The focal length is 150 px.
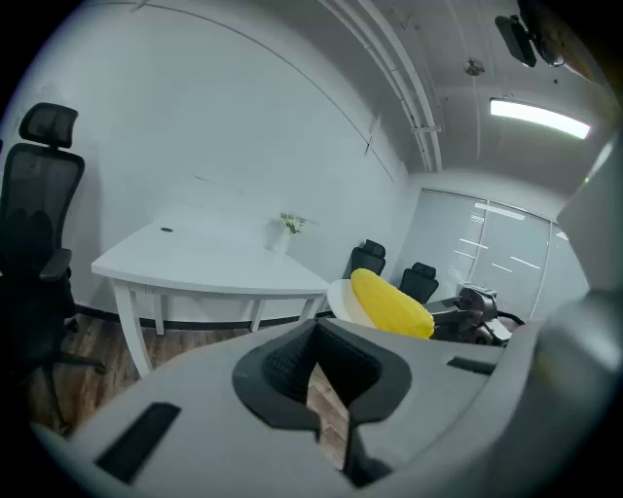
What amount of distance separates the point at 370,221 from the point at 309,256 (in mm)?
1092

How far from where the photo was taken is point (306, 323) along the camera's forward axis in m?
0.10

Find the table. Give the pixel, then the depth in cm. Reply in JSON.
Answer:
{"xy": [205, 264], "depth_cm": 48.6}

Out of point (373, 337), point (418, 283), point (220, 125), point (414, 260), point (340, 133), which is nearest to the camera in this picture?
point (373, 337)

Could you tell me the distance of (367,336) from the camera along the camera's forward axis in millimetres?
78

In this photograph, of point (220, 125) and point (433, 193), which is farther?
point (433, 193)

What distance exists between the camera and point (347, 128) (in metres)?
1.25

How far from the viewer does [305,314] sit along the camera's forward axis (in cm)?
76.5

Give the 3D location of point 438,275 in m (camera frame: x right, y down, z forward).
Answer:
(2.025, 0.443, 1.950)

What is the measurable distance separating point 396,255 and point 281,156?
7.958ft

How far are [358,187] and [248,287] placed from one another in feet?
5.30

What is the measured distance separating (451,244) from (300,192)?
8.134ft

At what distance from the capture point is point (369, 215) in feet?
6.30

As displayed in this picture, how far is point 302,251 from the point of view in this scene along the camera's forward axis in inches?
54.48

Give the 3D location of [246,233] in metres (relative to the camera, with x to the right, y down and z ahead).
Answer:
(-0.485, -0.107, 1.008)

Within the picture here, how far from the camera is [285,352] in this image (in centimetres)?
7.0

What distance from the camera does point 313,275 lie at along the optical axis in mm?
875

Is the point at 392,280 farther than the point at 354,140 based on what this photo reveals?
Yes

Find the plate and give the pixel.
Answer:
[342,296]

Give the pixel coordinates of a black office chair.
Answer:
[39, 233]
